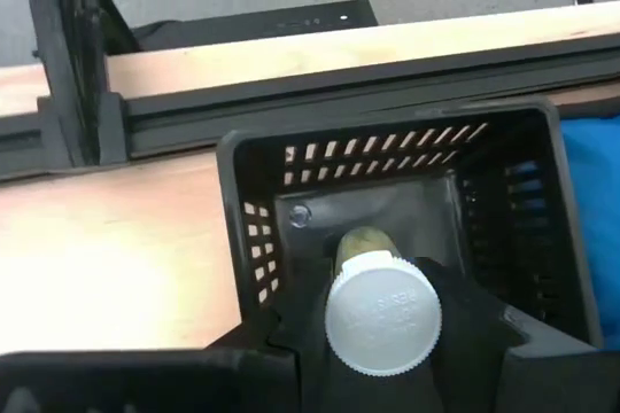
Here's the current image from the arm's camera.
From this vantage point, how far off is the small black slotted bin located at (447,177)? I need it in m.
Roughly 0.164 m
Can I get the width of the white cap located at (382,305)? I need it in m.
Roughly 0.026 m
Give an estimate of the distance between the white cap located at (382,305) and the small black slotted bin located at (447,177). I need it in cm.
Roughly 9.8 cm
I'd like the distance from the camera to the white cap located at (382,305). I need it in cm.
Roughly 8.0 cm
